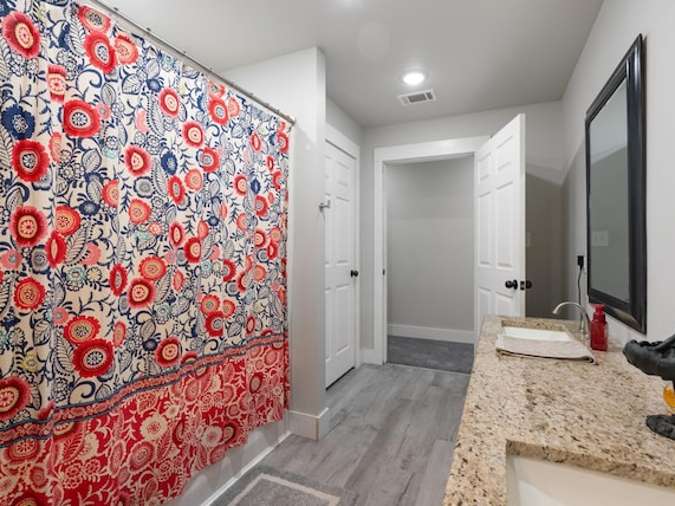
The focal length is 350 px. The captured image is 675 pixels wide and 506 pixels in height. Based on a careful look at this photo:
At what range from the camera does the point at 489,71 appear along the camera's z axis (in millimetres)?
2334

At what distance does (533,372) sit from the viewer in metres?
1.02

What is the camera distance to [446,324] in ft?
13.9

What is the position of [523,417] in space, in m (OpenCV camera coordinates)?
(0.40, 0.36, 0.74)

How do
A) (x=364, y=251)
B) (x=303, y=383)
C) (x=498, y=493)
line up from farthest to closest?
1. (x=364, y=251)
2. (x=303, y=383)
3. (x=498, y=493)

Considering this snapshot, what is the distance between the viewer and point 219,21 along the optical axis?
1874 mm

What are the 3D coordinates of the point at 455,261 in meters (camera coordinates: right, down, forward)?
(1.43, 0.11, 4.16)

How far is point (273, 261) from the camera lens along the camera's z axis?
198 cm

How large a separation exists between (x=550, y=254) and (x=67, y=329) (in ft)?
10.0

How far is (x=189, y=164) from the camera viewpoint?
143 cm

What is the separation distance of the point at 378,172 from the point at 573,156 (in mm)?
1617

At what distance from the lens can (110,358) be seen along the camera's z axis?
113cm

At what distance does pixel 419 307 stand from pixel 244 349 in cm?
304

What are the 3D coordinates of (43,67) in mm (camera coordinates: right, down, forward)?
(-791, -498, 951)

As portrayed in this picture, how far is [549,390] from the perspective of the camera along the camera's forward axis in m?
0.89

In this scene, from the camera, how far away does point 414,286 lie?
440 centimetres

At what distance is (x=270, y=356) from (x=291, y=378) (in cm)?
33

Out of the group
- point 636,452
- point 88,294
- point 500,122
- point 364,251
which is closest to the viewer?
point 636,452

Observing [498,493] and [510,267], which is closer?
[498,493]

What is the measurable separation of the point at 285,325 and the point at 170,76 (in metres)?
1.40

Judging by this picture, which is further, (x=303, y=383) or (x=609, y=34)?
(x=303, y=383)

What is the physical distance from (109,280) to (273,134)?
3.87ft

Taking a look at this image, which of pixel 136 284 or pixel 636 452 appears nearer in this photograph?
pixel 636 452
